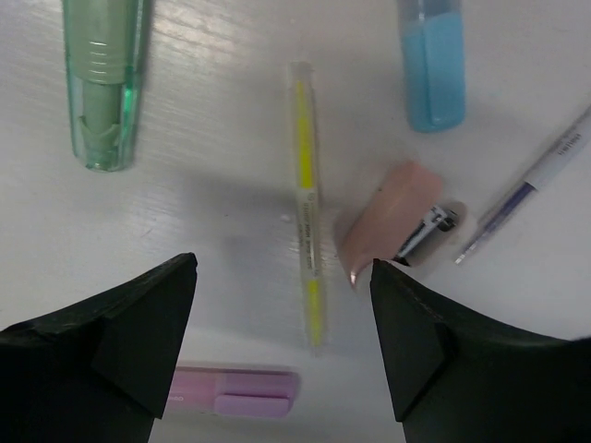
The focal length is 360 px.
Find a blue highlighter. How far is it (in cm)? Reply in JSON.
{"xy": [432, 65], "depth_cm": 14.2}
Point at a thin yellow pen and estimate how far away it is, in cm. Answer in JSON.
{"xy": [306, 203], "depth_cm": 17.2}
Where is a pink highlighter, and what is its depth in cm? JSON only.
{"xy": [231, 404], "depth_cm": 19.9}
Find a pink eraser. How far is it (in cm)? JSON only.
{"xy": [388, 222], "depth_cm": 15.8}
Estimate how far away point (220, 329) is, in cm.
19.7
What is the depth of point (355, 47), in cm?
15.1
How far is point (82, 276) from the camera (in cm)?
17.8
